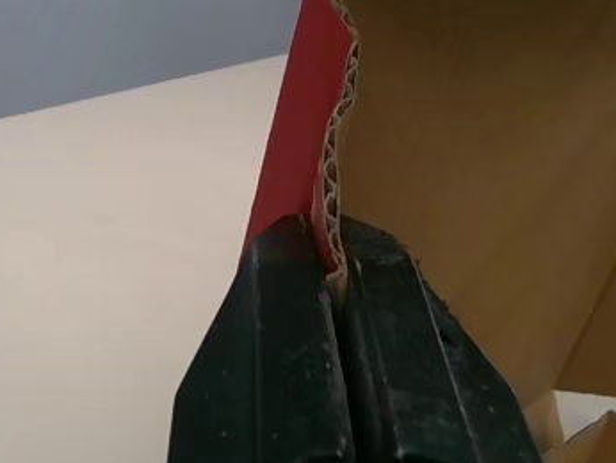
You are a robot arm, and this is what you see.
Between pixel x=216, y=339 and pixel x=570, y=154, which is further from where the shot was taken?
pixel x=570, y=154
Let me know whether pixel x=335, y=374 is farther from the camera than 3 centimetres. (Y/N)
Y
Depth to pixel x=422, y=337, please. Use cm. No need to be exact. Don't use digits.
seven centimetres
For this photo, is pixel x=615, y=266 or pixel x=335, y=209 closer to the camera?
pixel x=335, y=209
